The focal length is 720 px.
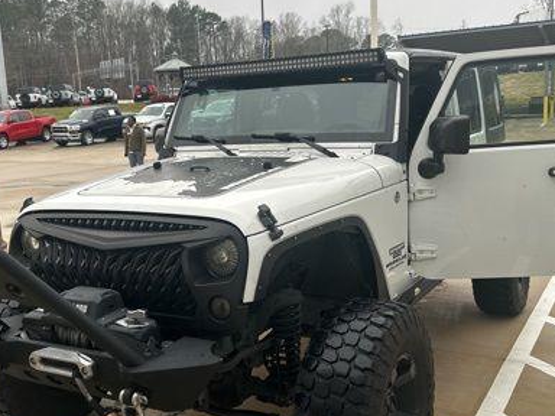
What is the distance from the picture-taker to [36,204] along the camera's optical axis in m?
3.31

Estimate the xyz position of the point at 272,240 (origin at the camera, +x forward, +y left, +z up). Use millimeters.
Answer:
(2752, 20, -125)

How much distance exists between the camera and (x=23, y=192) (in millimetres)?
15492

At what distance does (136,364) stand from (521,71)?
116 inches

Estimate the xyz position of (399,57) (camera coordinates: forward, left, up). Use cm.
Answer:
(414, -70, 86)

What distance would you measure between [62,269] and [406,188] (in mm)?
1924

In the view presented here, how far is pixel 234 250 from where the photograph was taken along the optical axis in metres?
2.70

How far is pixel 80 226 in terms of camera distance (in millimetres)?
3062

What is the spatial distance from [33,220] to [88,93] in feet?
197

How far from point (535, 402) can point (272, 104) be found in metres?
2.34

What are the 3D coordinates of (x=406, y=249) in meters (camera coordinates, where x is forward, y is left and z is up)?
(4.04, -0.72, -0.23)

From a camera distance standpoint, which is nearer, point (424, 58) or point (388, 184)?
point (388, 184)

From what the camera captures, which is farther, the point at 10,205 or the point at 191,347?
the point at 10,205

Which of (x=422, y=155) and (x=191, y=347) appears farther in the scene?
(x=422, y=155)

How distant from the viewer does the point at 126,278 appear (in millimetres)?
2853

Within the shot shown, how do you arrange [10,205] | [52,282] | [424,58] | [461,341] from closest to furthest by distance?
[52,282] < [424,58] < [461,341] < [10,205]

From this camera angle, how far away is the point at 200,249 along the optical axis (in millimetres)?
2725

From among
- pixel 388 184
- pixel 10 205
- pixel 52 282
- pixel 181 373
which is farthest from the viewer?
pixel 10 205

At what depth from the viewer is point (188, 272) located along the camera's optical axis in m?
2.69

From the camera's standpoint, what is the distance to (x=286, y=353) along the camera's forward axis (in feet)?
10.6

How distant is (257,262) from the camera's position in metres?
2.69

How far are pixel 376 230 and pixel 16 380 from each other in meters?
1.99

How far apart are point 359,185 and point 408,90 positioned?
0.94 metres
